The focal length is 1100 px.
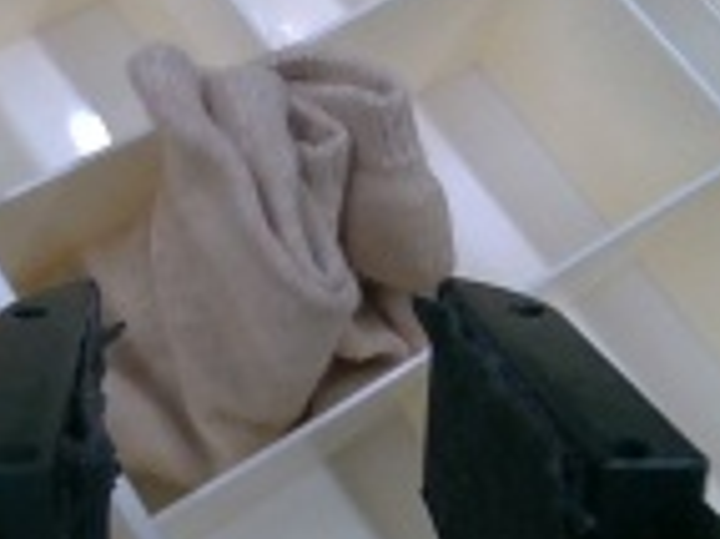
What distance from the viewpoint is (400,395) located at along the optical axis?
188 millimetres

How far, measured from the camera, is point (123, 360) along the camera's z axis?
18.7cm

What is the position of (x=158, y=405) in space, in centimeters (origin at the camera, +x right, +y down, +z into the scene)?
(-3.4, 2.3, 18.2)

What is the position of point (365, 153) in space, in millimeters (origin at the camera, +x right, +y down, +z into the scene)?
(0, -18, 172)

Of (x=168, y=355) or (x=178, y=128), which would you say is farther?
(x=168, y=355)

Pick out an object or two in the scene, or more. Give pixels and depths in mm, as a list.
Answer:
- divider (57, 219): 186 mm

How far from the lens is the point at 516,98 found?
0.823 feet

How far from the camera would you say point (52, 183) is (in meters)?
0.174

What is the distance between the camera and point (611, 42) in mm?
219

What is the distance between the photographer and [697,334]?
0.240 metres

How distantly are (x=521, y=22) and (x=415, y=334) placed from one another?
0.276 ft

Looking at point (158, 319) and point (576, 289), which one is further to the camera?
point (576, 289)

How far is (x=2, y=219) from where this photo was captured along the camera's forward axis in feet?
0.573

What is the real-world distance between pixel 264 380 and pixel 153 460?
0.092 feet

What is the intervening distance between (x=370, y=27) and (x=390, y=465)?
83mm

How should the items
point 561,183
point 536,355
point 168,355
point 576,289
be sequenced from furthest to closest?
1. point 561,183
2. point 576,289
3. point 168,355
4. point 536,355

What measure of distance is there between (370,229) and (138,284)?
4.7 centimetres

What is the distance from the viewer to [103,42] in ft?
0.786
